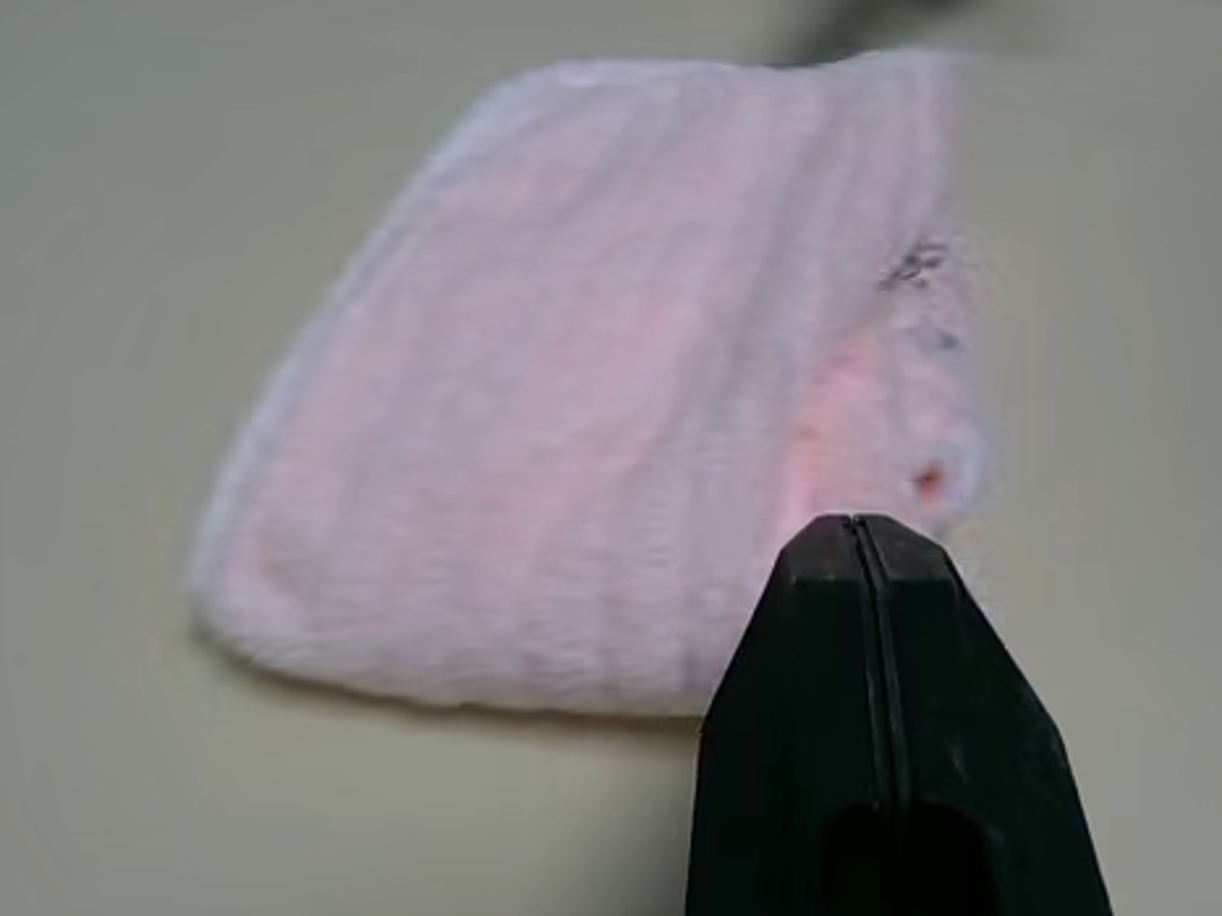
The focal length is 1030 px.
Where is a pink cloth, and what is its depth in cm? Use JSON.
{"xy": [652, 323], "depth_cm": 20.7}
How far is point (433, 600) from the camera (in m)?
0.179
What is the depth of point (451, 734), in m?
0.178
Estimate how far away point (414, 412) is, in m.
0.197
